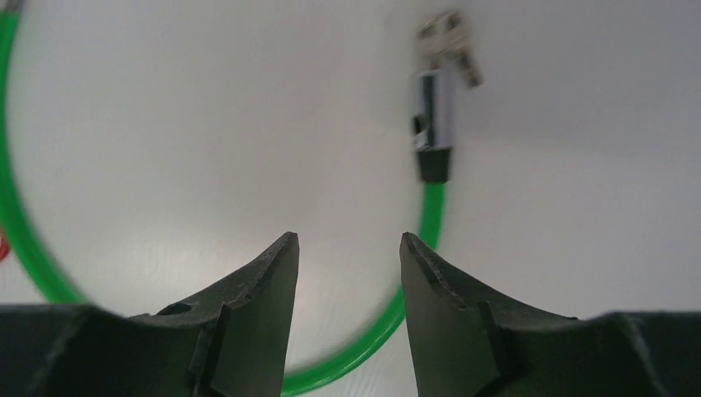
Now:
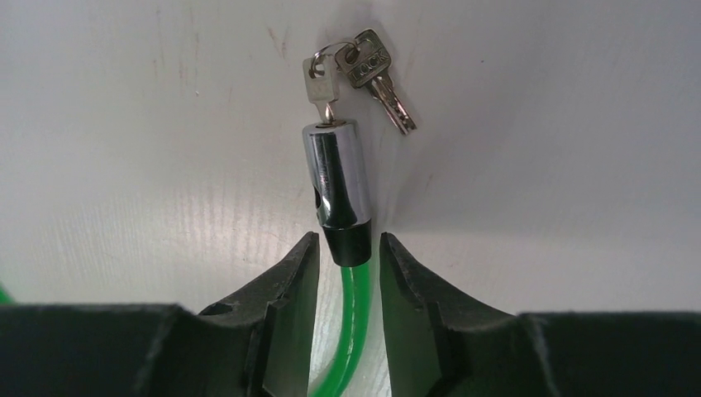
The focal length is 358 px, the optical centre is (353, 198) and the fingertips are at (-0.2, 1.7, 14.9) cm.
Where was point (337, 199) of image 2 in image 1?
[431, 126]
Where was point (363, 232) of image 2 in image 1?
[447, 154]
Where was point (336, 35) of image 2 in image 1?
[433, 13]
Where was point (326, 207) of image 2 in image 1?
[425, 131]
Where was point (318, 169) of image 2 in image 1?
[421, 102]
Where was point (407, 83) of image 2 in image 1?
[477, 50]
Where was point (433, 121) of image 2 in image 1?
[500, 73]
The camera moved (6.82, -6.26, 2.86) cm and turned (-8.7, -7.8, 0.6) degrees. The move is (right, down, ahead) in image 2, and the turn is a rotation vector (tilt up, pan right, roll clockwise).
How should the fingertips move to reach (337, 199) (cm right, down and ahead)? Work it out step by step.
Same point in image 1: (431, 126)
Lens distortion: small
Corrected for the turn = (431, 126) rotated by (8.7, 7.8, -0.6) degrees = (488, 62)
Disparity in x = 488 - 337 = 151 px
Pixels from centre = 488 - 353 = 135 px
Depth = (focal length · move right - pixels from centre · move ahead) / disparity = (358 · 6.82 - 135 · 2.86) / 151 = (2441.56 - 386.1) / 151 = 2055.46 / 151 = 13.6 cm
Right of the camera = (x - centre x) · depth / focal length = (337 - 353) · 13.6 / 358 = -0.6 cm
Down from the camera = (y - centre y) · depth / focal length = (199 - 198) · 13.6 / 358 = 0.0 cm
Offset = (right, down, depth) - fingertips = (-0.6, 0.0, 13.6) - (-0.2, 1.7, 14.9) = (-0.4, -1.7, -1.3) cm
Would closing now pinch that exact spot? no
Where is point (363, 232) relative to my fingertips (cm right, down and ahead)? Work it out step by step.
Same point in image 1: (447, 154)
Lens distortion: small
Corrected for the turn = (447, 154) rotated by (8.7, 7.8, -0.6) degrees = (505, 92)
Disparity in x = 505 - 363 = 142 px
Pixels from centre = 505 - 353 = 152 px
Depth = (focal length · move right - pixels from centre · move ahead) / disparity = (358 · 6.82 - 152 · 2.86) / 142 = (2441.56 - 434.72) / 142 = 2006.84 / 142 = 14.1 cm
Right of the camera = (x - centre x) · depth / focal length = (363 - 353) · 14.1 / 358 = 0.4 cm
Down from the camera = (y - centre y) · depth / focal length = (232 - 198) · 14.1 / 358 = 1.3 cm
Offset = (right, down, depth) - fingertips = (0.4, 1.3, 14.1) - (-0.2, 1.7, 14.9) = (0.6, -0.4, -0.8) cm
Would closing now pinch that exact spot? yes
